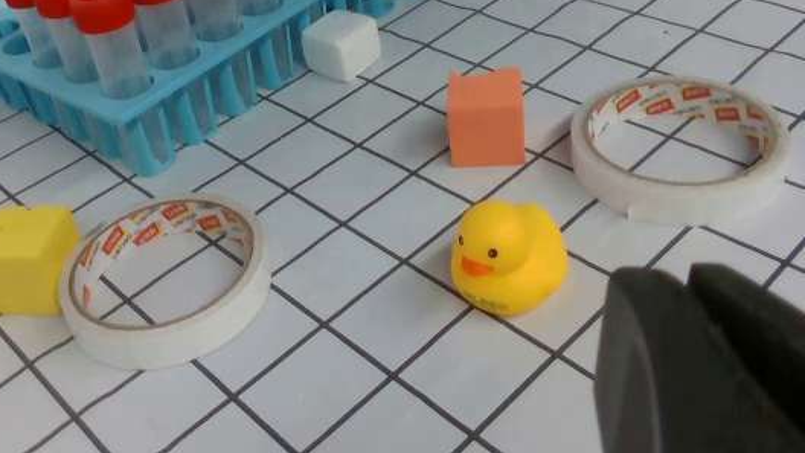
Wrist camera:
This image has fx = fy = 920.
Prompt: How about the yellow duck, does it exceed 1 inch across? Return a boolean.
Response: true

